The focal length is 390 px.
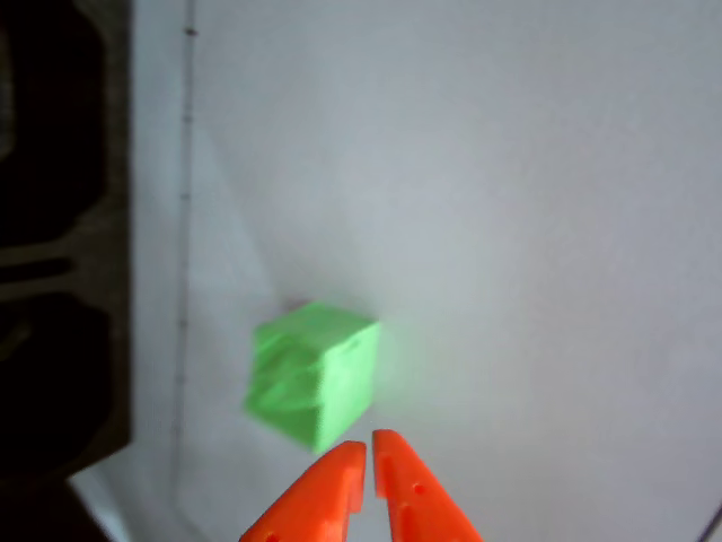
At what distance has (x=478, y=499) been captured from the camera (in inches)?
5.18

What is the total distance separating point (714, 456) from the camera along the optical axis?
8.9 cm

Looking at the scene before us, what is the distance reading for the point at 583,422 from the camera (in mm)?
108

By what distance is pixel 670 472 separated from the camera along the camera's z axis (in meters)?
0.095

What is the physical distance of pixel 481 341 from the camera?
0.120 m

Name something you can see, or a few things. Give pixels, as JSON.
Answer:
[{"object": "colored block", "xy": [310, 376]}]
